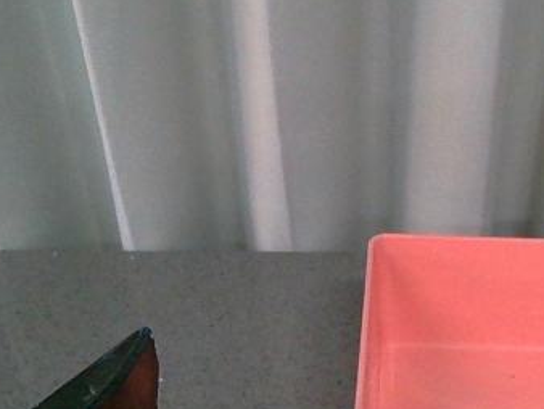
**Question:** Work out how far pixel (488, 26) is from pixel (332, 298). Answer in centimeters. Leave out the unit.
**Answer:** 28

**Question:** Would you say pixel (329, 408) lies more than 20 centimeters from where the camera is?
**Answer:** Yes

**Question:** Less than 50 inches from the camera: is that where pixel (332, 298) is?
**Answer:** Yes

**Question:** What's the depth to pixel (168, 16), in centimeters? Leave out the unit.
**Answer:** 60

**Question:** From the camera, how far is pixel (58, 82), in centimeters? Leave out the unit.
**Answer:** 67

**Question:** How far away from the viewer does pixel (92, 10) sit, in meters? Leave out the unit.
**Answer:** 0.58

